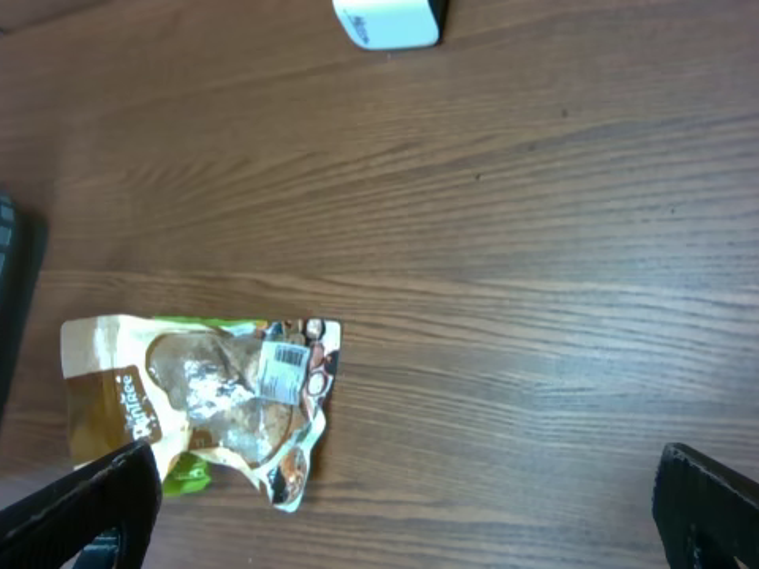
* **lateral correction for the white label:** Left
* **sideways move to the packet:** Left 169 mm
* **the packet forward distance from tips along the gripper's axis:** 291 mm
